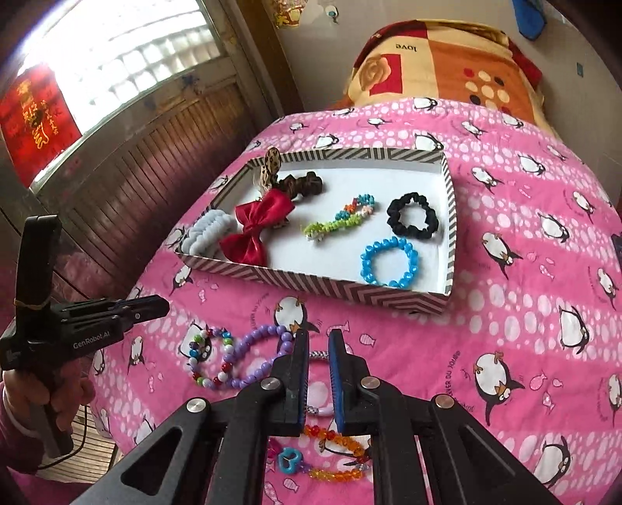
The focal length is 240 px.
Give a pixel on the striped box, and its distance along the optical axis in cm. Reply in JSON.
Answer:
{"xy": [311, 287], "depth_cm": 21.9}

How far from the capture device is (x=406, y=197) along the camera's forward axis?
256mm

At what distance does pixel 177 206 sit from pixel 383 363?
1.882 feet

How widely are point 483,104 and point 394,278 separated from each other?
1.562 ft

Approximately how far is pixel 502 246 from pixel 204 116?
698 mm

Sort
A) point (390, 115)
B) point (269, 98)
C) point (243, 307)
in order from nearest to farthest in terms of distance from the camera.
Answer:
point (243, 307)
point (390, 115)
point (269, 98)

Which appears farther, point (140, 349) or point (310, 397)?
point (140, 349)

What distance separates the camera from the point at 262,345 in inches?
8.48

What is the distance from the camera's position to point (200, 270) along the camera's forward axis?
0.30 m

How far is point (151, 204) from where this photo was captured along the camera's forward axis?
1.467 feet

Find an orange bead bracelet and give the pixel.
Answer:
(338,437)

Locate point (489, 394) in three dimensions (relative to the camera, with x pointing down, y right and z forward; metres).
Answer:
(0.093, 0.138, 0.132)

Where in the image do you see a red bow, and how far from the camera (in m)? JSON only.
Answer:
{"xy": [260, 225], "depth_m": 0.280}

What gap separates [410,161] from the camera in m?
0.29

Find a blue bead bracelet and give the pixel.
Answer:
(388, 260)

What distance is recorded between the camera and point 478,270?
0.640ft

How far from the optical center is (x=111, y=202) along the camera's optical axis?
1.171 feet

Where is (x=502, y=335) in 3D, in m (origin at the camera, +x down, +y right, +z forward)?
(0.051, 0.163, 0.154)

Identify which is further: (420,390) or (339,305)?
(339,305)

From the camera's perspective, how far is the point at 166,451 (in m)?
0.05

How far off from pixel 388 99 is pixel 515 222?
15.41 inches

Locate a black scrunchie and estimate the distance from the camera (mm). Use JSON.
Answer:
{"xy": [411, 219], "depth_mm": 250}

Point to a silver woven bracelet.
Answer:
[319, 354]
